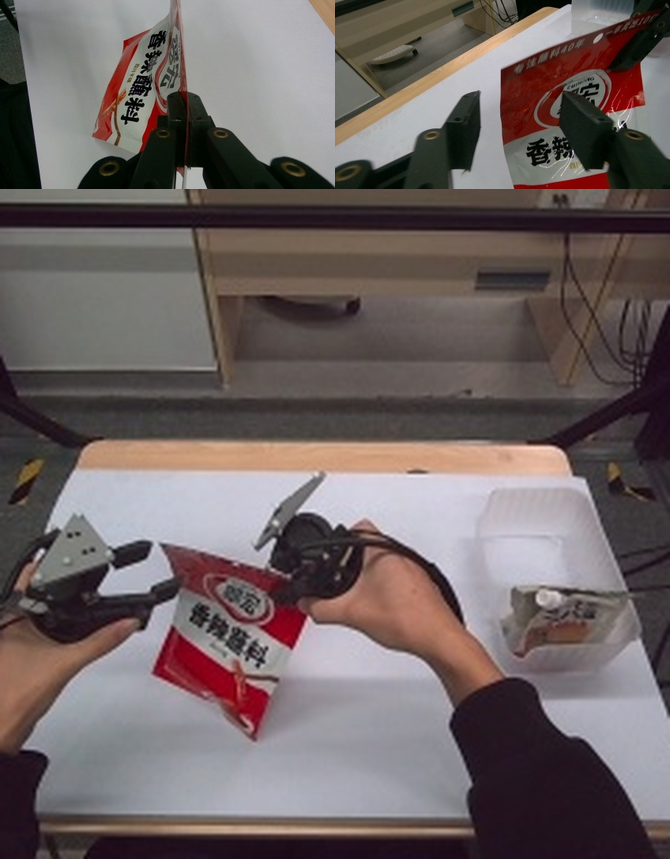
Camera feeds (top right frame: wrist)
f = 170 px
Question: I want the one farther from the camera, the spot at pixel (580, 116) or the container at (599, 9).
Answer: container at (599, 9)

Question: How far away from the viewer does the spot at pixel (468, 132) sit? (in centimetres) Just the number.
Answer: 7.4

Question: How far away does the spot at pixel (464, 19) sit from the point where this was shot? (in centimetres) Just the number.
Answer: 203.5

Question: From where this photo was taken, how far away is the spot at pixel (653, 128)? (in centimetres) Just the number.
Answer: 25.7

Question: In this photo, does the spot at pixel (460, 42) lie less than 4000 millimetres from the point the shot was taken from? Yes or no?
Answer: yes

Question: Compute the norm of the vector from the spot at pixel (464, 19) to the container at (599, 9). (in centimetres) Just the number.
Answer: 181.7

